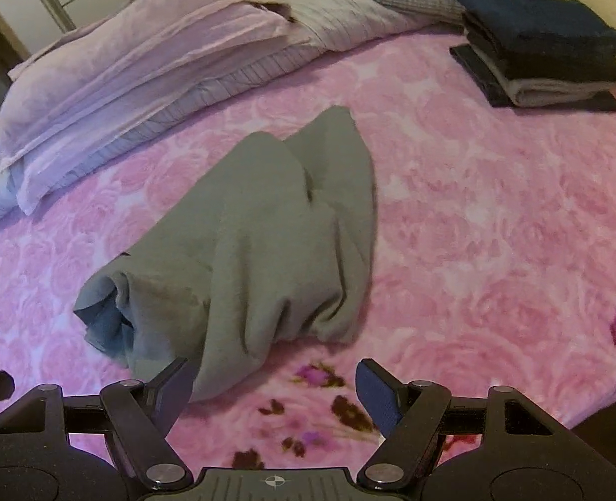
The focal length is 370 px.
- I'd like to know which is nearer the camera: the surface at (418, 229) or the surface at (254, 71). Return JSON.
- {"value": "surface at (418, 229)"}
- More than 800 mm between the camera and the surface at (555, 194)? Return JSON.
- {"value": false}
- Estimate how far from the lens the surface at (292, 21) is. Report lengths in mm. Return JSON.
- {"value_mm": 603}
